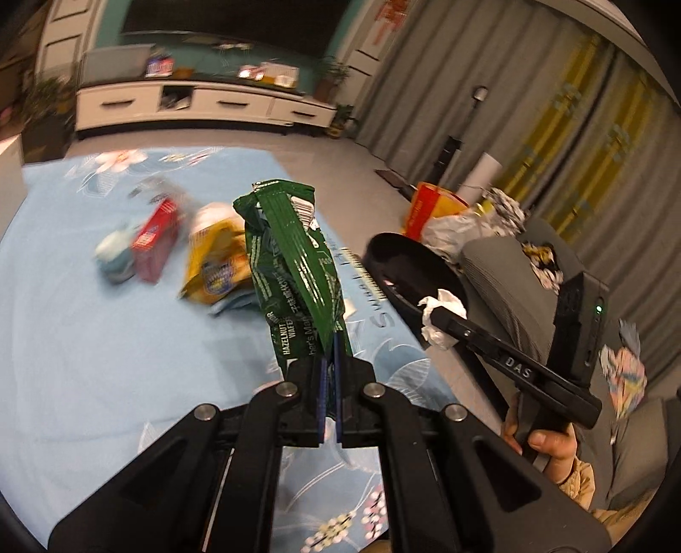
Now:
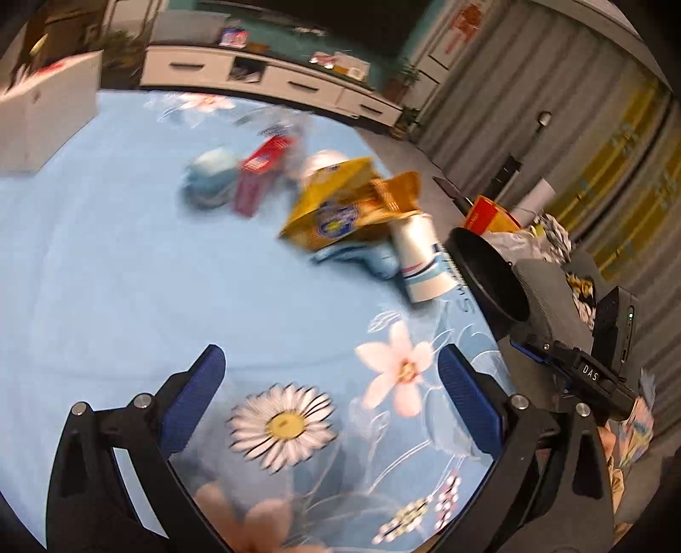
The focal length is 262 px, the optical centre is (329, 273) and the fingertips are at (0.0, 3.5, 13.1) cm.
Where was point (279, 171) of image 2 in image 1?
[175, 232]
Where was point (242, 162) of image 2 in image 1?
[133, 241]
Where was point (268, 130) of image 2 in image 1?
[156, 198]
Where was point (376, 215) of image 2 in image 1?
[247, 269]
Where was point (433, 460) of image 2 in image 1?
[352, 478]
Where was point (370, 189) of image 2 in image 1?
[238, 245]
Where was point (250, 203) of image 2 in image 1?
[150, 273]
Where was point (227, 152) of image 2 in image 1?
[123, 232]
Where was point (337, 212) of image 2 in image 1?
[219, 270]
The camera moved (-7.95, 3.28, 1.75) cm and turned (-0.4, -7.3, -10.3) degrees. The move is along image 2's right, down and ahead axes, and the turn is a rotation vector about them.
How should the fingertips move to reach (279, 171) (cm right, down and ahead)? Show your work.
Match in image 1: (175, 232)
Lens distortion: too large to triangulate
Depth by eye: about 28.3 cm
Right of the camera: about -5.8 cm
Down from the camera: about -11.8 cm
Offset = (right, down, depth) - fingertips = (-5.8, -11.8, 28.3) - (0.0, 3.5, 13.1) = (-5.8, -15.3, 15.2) cm
Between the fingers? no
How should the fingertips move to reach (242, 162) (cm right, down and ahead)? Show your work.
Match in image 1: (133, 241)
Lens distortion: too large to triangulate
Depth by eye: about 21.2 cm
Right of the camera: about -7.9 cm
Down from the camera: about -10.0 cm
Offset = (right, down, depth) - fingertips = (-7.9, -10.0, 21.2) - (0.0, 3.5, 13.1) = (-7.9, -13.5, 8.1) cm
Between the fingers? no
